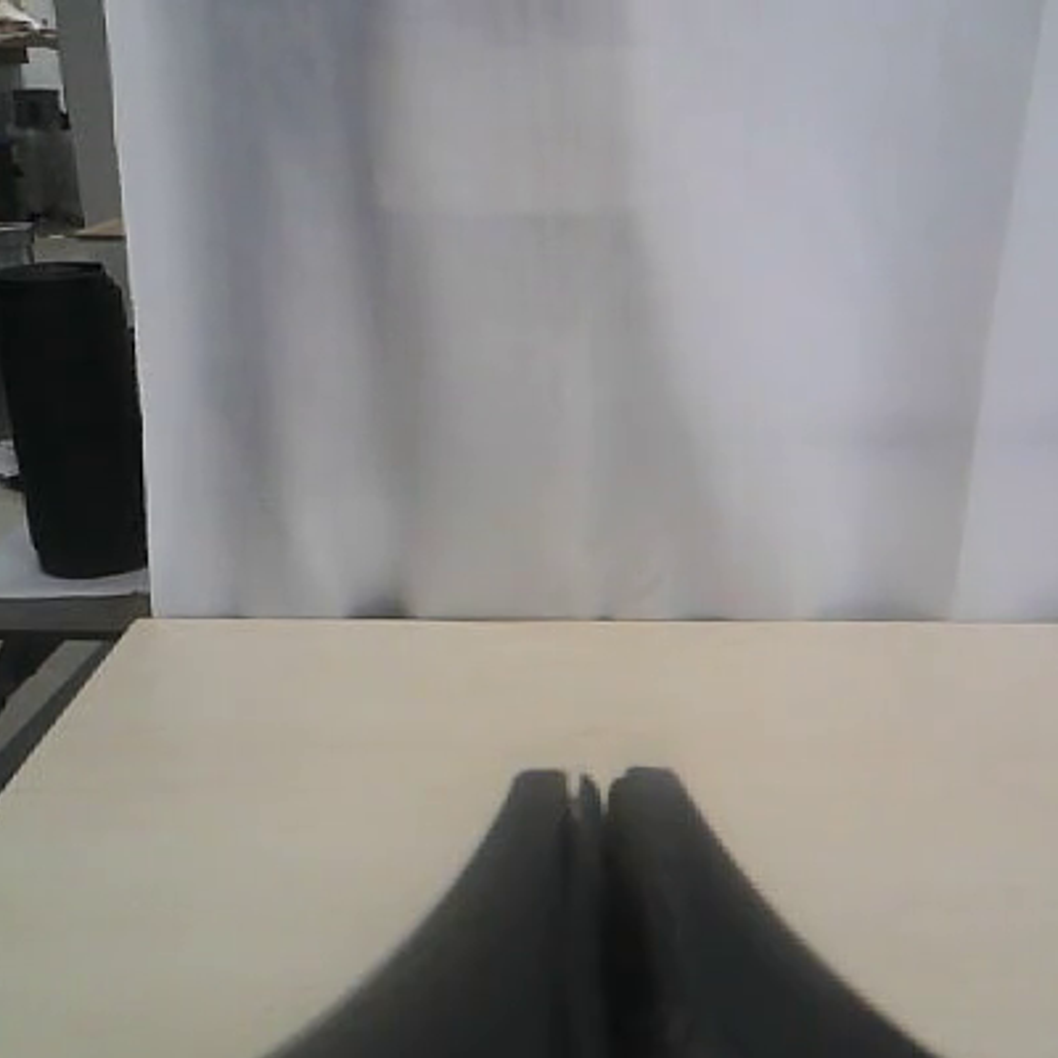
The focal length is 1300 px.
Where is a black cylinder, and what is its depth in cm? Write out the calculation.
Position in the image: (62, 324)
Edges: (52, 262), (100, 575)
Size in the image = √((100 − 52)² + (575 − 262)²) = 317 px
Physical size ≈ 17.7 cm
Distance = focal length × physical size ÷ size in the image = 1300 × 17.7 ÷ 317 = 72.6 cm
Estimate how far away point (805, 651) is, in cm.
67.9
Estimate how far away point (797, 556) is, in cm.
69.4
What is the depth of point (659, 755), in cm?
58.0
